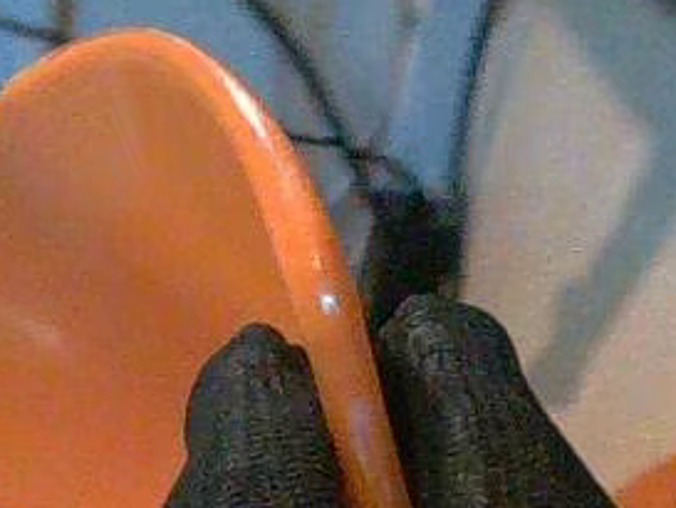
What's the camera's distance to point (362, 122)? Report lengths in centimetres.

49.6 centimetres

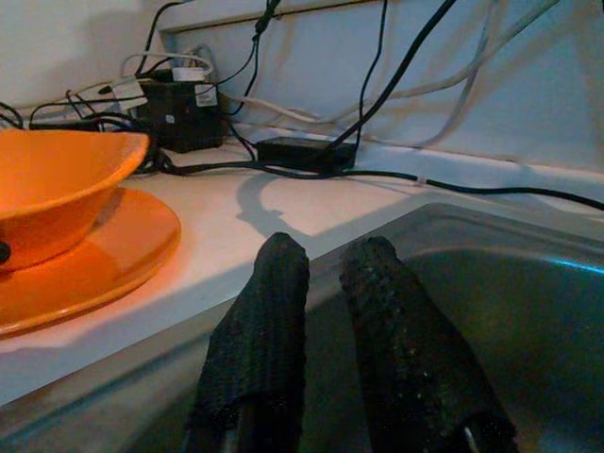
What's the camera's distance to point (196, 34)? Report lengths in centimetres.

68.5 centimetres

